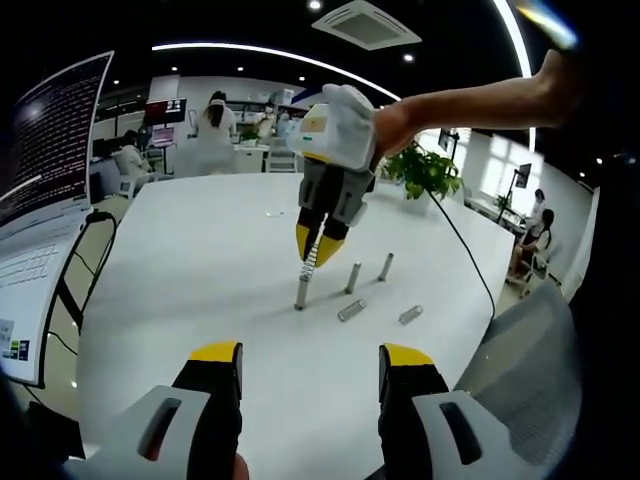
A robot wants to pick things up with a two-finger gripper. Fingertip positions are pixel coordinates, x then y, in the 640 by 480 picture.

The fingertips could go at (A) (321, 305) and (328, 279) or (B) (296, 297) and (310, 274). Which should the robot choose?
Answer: B

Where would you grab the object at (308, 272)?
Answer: [[291, 281], [318, 288]]

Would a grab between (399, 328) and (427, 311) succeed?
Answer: No

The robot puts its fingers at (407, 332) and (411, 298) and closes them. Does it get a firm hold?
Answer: No

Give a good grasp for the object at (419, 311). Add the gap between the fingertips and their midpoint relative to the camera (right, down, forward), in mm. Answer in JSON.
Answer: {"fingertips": [[403, 308], [418, 322]], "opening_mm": 37, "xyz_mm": [160, 109, 316]}

